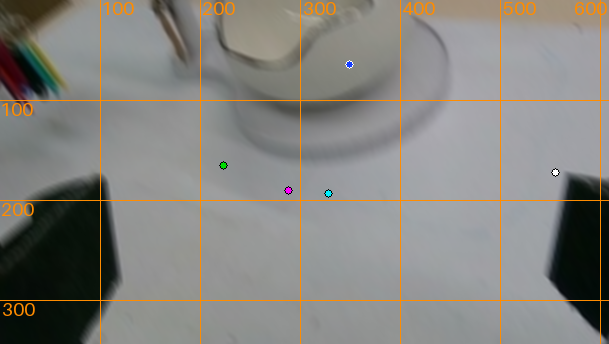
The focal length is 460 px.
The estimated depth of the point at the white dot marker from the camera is 0.27 m.
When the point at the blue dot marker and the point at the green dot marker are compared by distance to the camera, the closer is the point at the blue dot marker.
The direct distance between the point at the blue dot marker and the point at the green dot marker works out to 0.12 m.
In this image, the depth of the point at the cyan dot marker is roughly 0.29 m.
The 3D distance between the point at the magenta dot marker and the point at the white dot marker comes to 0.16 m.
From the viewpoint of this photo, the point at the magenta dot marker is 0.30 m away.
